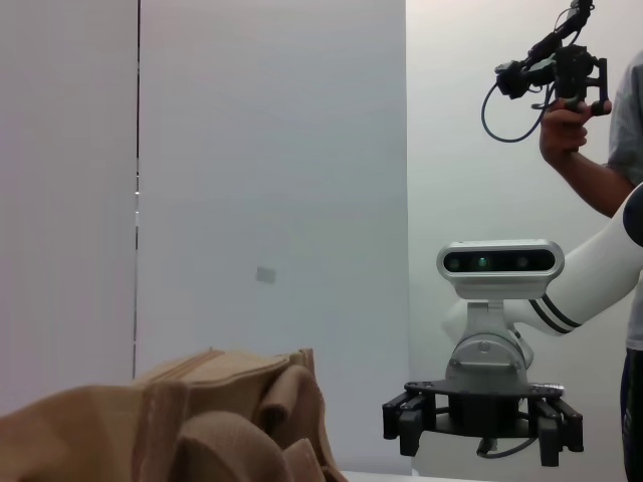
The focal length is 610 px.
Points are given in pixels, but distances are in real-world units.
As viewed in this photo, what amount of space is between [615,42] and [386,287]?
6.294 ft

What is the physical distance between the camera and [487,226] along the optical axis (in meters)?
2.29

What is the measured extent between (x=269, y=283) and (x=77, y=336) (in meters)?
0.27

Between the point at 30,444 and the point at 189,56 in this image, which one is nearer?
the point at 30,444

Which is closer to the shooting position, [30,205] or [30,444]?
[30,444]

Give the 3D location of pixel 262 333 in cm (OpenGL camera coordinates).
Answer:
(-7.6, -13.1, -89.4)

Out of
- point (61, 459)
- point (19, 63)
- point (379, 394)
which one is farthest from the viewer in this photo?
point (379, 394)

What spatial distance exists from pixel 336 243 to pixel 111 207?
13.36 inches

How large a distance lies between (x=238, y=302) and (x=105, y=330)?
193mm

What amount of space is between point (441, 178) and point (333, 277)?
1564 mm

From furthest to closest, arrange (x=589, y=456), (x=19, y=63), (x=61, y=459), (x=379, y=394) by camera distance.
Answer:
(x=589, y=456) > (x=379, y=394) > (x=19, y=63) > (x=61, y=459)

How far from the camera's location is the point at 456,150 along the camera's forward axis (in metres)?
2.33

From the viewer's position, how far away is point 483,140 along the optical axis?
231.6 centimetres

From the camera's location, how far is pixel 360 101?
35.40 inches

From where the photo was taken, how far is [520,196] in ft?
7.45

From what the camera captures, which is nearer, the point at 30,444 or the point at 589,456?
the point at 30,444

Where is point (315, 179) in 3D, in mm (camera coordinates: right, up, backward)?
(1, 96, -900)

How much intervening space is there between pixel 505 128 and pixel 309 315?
1.68m

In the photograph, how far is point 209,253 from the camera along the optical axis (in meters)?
0.93

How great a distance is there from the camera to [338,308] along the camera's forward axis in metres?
0.87

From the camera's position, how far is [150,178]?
3.160 ft

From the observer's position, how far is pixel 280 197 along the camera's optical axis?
0.91m

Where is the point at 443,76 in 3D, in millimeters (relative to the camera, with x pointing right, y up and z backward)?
(496, 648, -2378)
